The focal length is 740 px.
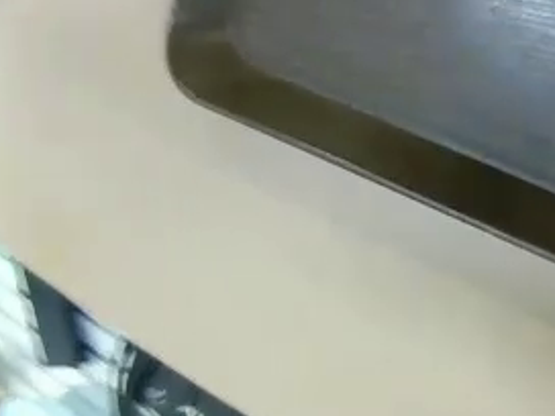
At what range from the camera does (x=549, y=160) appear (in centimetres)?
27.8

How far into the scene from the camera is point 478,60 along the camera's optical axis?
286 millimetres

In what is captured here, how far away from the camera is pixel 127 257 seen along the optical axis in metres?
0.416

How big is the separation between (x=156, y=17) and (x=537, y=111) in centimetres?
20.2

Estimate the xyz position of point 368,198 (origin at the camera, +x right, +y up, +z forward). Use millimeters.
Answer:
(40, 4, 324)

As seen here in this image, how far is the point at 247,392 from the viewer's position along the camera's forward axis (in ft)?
1.262

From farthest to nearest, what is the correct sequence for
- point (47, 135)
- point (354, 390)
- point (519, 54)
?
point (47, 135) → point (354, 390) → point (519, 54)

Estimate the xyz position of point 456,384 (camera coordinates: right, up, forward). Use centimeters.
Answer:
(7.9, -7.9, 31.8)

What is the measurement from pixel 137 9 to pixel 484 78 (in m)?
0.192

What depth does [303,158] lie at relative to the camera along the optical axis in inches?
13.33

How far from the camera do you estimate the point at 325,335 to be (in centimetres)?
35.2

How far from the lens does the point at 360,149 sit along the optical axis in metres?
0.303

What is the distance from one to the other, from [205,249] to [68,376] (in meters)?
0.379

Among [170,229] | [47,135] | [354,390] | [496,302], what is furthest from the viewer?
[47,135]

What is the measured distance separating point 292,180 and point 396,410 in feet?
0.390

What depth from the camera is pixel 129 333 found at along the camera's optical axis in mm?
425

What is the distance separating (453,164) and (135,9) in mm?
192

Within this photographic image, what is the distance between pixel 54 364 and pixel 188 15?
1.507ft

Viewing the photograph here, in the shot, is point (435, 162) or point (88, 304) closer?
point (435, 162)

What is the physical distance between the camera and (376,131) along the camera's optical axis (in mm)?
310

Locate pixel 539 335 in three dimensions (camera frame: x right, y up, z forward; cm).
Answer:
(10.9, -5.3, 29.3)

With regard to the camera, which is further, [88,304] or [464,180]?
[88,304]

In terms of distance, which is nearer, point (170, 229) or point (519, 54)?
point (519, 54)
